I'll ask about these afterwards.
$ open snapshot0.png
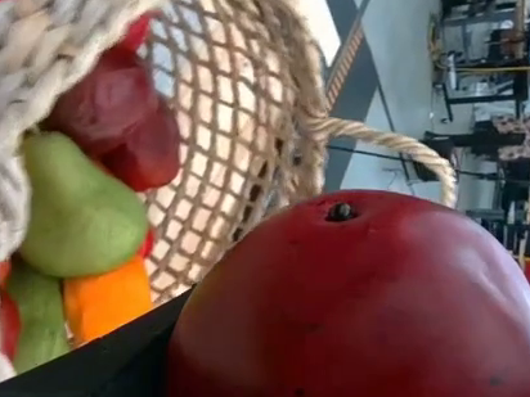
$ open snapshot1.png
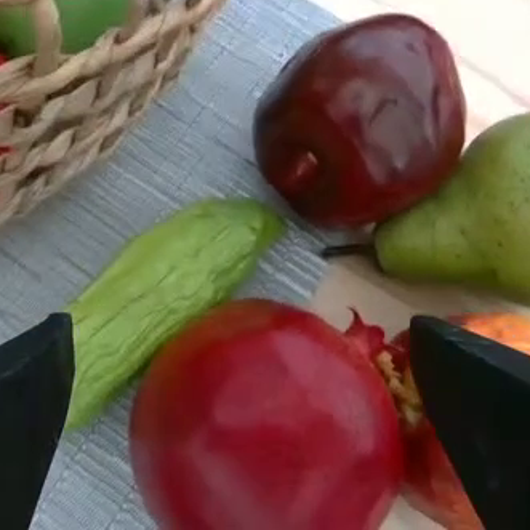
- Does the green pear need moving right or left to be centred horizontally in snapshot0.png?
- Right.
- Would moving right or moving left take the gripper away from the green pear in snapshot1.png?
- Left.
